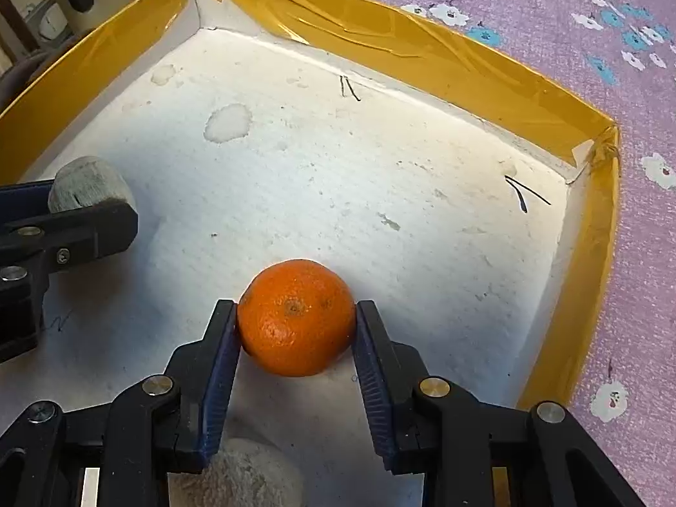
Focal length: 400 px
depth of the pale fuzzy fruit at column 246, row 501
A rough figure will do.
8 cm
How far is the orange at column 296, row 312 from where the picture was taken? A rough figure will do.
10 cm
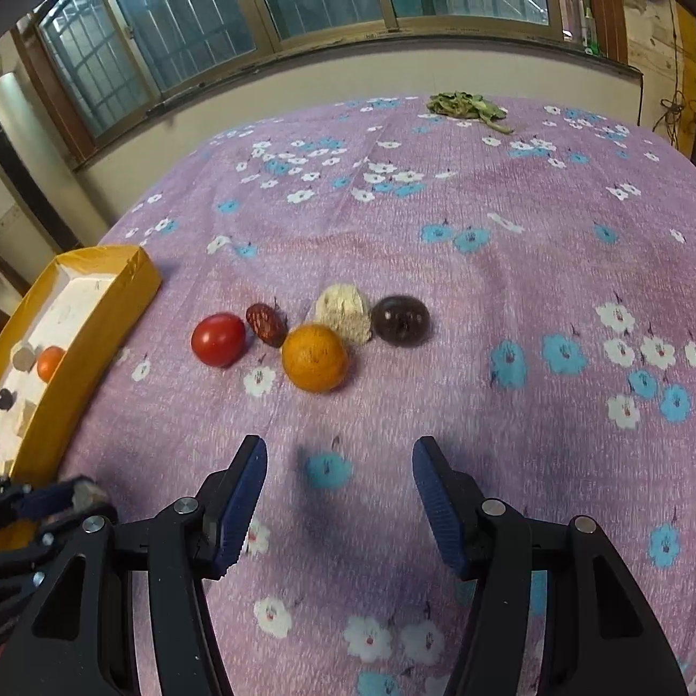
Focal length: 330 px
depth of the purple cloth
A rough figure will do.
17 cm
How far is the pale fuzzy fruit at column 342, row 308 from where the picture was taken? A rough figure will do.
15 cm
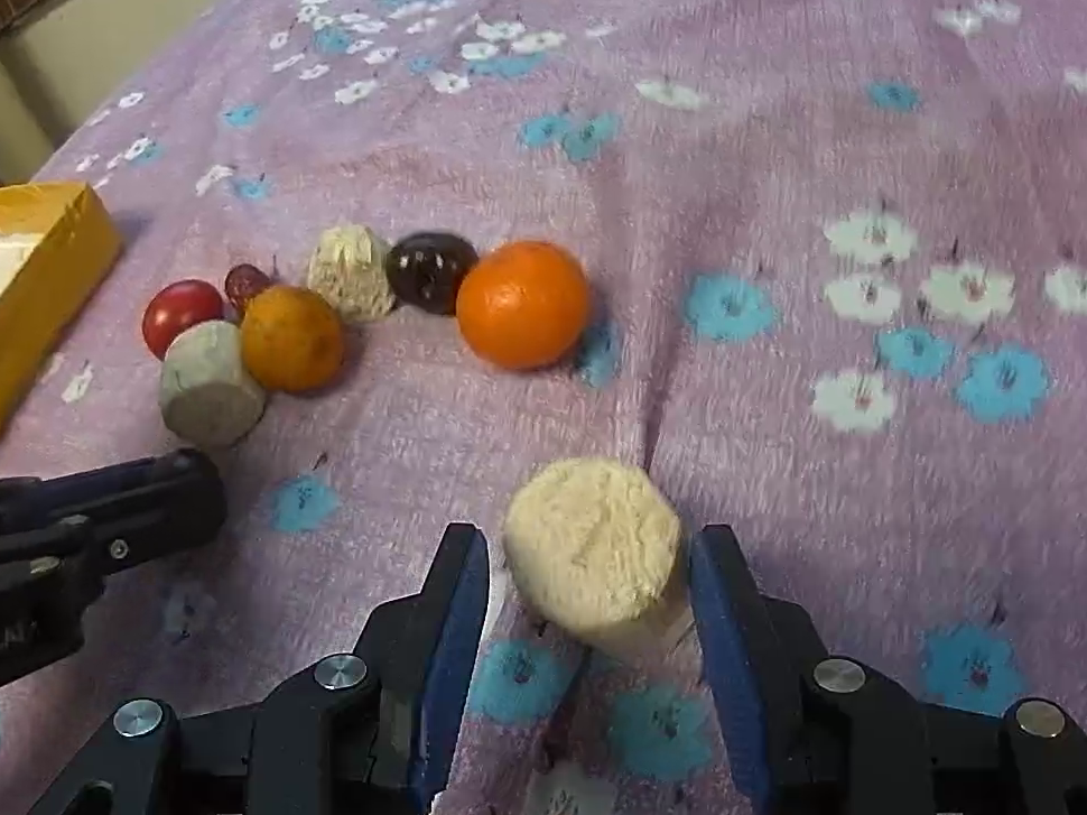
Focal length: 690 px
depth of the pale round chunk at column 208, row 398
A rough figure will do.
18 cm
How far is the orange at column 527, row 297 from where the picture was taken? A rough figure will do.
17 cm
